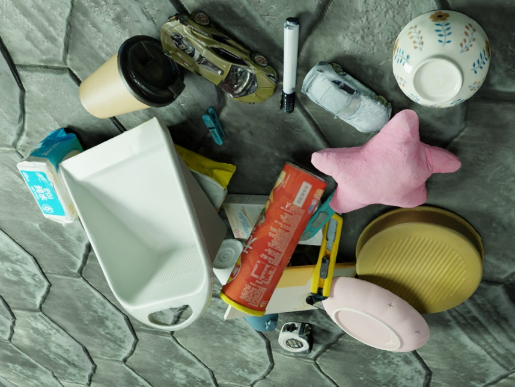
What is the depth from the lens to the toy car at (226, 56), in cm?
70.2
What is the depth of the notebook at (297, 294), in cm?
92.0
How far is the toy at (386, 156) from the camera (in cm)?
74.2
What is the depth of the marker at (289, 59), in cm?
69.7
